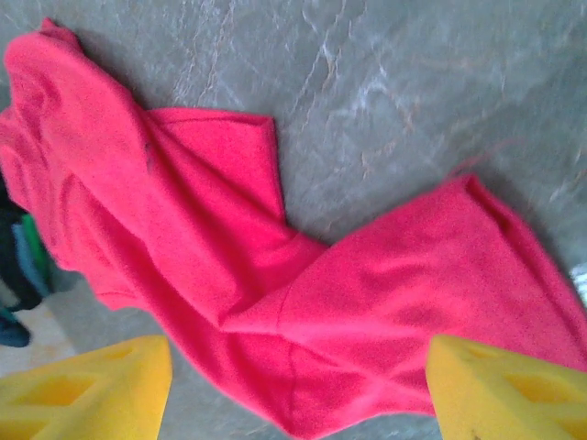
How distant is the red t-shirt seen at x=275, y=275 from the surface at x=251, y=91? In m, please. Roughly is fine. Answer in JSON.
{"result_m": 0.11}
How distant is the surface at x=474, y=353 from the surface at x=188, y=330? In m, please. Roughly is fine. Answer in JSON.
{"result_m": 0.25}
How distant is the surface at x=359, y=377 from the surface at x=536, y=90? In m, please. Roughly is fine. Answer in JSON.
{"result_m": 0.19}
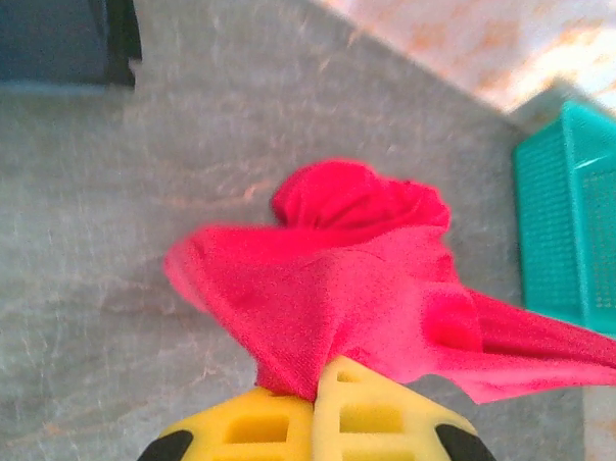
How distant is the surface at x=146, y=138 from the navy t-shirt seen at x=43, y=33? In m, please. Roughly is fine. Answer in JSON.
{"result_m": 0.14}
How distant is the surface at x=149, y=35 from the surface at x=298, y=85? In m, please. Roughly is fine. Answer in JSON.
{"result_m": 0.17}
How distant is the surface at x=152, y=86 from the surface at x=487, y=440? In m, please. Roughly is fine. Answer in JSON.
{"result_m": 0.60}
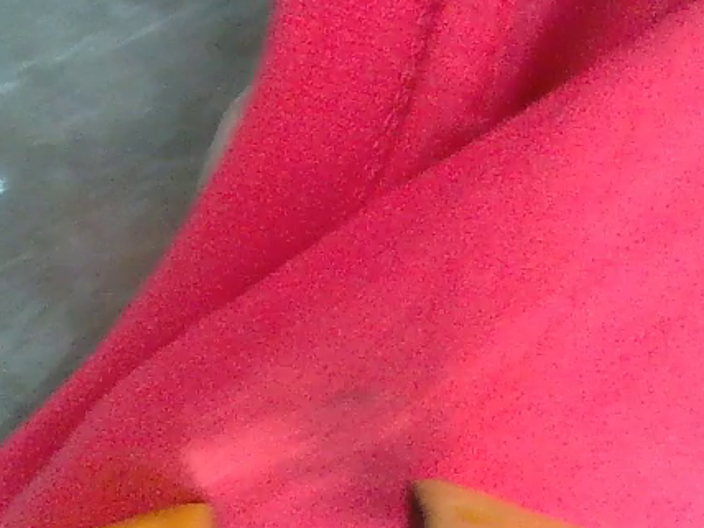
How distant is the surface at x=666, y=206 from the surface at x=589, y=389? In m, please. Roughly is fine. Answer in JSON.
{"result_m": 0.03}
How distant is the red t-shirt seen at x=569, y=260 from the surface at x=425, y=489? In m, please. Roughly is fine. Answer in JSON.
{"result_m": 0.04}
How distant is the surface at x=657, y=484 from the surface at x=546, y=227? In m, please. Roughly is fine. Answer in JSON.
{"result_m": 0.06}
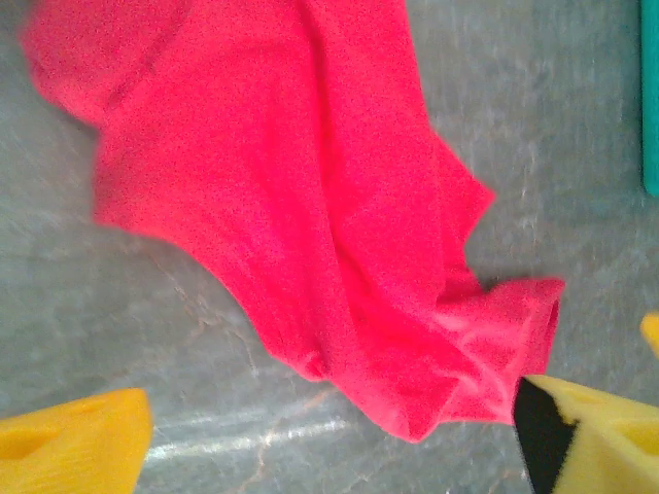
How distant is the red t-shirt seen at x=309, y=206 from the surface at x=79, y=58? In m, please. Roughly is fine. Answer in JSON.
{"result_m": 0.15}
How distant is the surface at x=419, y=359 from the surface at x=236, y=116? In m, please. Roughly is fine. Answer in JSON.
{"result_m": 0.23}
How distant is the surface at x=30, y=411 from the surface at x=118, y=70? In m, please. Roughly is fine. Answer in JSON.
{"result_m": 0.20}
